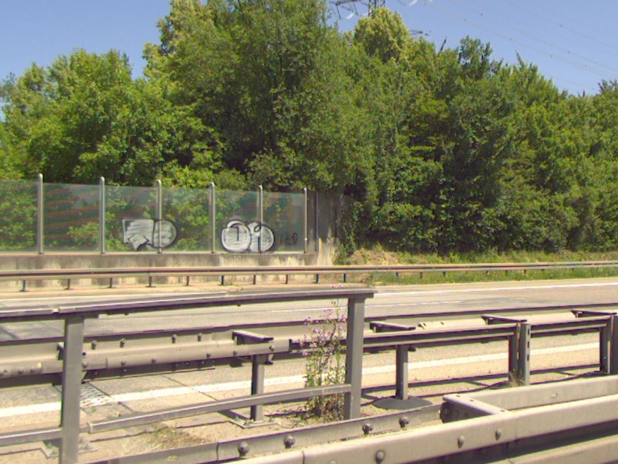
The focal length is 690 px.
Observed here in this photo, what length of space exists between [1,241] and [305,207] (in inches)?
486

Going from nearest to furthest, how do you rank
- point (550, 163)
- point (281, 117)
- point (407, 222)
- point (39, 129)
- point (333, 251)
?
1. point (39, 129)
2. point (281, 117)
3. point (333, 251)
4. point (407, 222)
5. point (550, 163)

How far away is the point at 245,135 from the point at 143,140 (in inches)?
180

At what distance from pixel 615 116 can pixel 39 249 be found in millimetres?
40696

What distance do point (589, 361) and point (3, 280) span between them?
19.0 meters

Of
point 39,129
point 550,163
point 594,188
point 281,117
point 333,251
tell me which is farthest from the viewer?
point 594,188

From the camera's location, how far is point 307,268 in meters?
26.5

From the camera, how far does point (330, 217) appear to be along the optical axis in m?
32.8

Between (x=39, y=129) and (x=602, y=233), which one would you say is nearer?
(x=39, y=129)

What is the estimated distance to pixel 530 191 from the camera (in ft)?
132

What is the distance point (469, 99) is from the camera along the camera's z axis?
34406 millimetres

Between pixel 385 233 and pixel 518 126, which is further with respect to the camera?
pixel 518 126

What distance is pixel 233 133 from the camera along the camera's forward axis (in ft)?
95.6

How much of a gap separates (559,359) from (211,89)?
22895 mm

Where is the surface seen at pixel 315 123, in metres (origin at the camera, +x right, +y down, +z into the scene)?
(0.27, -4.28, 28.33)

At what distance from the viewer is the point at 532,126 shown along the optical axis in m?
40.2

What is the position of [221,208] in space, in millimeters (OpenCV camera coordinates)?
(-3621, -941, 28875)

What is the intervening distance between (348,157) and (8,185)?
13967 mm

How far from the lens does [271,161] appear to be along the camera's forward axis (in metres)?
28.1

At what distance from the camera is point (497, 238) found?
3858cm

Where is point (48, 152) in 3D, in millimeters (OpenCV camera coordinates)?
(-10586, -3119, 28197)

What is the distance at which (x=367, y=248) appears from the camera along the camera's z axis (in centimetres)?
3377

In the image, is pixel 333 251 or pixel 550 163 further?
pixel 550 163
